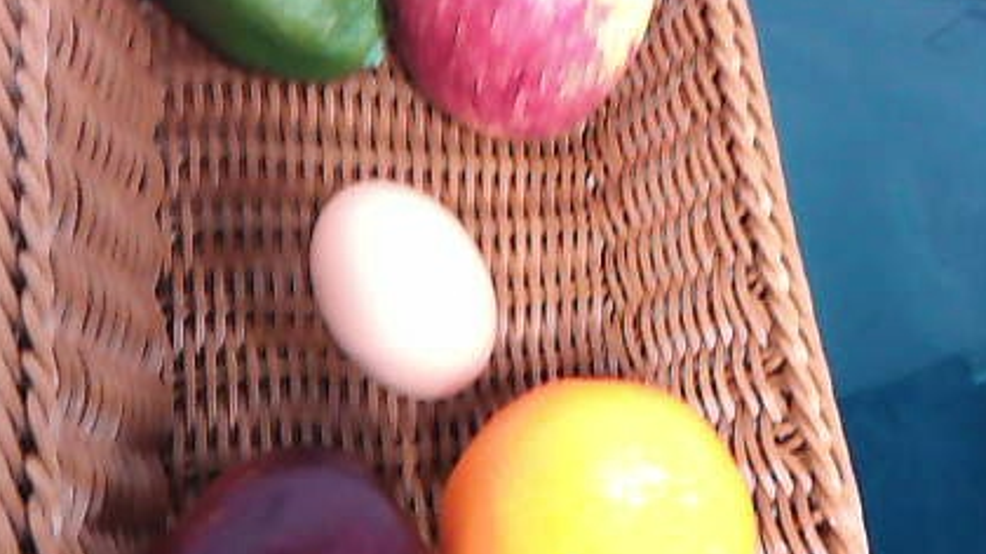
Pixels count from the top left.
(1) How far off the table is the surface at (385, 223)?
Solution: 50 mm
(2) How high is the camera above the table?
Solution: 294 mm
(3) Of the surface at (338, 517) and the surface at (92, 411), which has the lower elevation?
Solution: The surface at (92, 411)
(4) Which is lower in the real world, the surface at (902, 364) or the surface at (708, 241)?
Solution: The surface at (902, 364)
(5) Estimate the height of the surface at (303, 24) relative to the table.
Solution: 49 mm
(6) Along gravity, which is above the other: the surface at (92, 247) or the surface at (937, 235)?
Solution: The surface at (92, 247)
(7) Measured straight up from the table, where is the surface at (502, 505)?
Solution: 63 mm
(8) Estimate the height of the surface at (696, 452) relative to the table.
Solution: 72 mm
